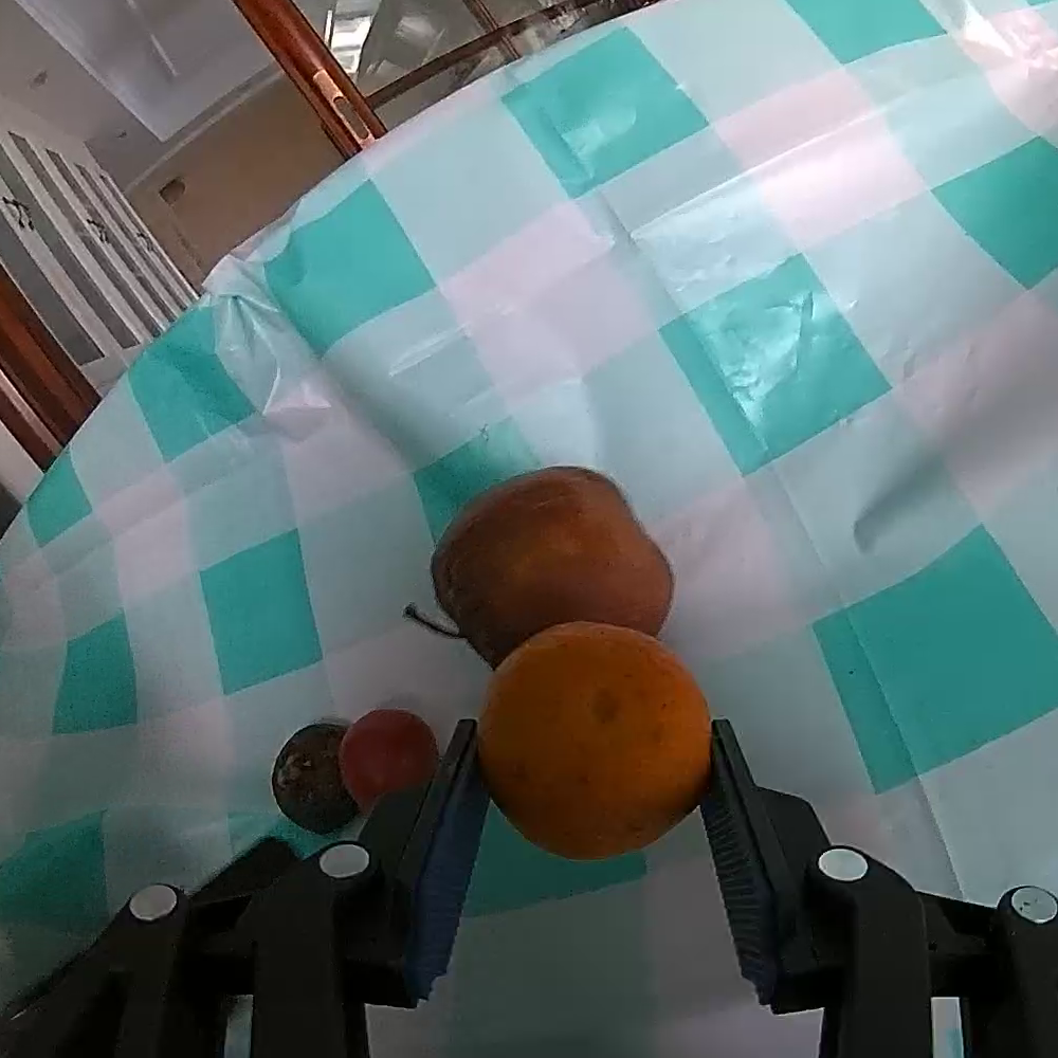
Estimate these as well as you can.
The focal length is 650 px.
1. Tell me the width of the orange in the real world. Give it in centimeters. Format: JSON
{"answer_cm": 3.9}
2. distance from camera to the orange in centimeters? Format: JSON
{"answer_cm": 10.1}
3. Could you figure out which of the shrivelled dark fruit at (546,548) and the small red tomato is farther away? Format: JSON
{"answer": "small red tomato"}
